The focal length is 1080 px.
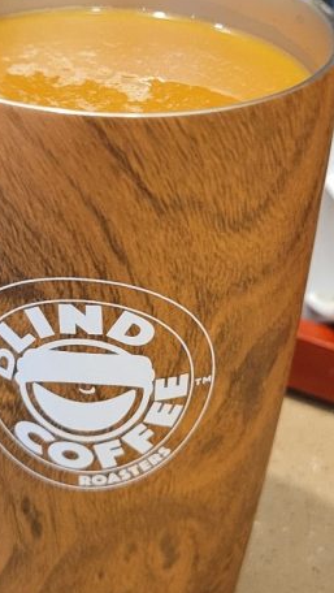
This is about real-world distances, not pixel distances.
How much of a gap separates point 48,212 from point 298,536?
23 cm

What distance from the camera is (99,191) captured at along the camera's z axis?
24 cm

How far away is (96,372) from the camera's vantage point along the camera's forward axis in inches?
10.3

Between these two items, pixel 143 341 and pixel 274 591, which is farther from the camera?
pixel 274 591

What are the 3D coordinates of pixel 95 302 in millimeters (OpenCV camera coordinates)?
(-17, 1, 252)

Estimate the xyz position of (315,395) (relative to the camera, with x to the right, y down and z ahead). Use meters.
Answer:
(0.07, 0.04, 0.49)

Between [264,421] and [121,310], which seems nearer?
[121,310]

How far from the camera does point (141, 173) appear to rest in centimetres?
24

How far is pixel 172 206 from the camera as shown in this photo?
9.5 inches

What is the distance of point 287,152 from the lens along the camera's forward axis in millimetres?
252

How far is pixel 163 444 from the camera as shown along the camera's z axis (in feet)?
0.93

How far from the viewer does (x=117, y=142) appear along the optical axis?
232mm

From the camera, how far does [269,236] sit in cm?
26

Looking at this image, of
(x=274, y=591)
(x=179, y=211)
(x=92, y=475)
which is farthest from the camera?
(x=274, y=591)

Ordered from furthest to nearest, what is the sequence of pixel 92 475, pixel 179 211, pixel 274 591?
pixel 274 591
pixel 92 475
pixel 179 211

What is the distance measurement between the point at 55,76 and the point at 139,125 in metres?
0.06

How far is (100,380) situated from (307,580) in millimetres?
181

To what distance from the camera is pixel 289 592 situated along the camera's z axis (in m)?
0.40

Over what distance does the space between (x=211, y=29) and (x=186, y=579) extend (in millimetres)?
164

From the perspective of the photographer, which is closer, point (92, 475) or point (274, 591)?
point (92, 475)

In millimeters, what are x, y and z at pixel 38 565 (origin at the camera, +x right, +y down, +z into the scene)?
(-37, 77, 317)

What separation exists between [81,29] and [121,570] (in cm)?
16
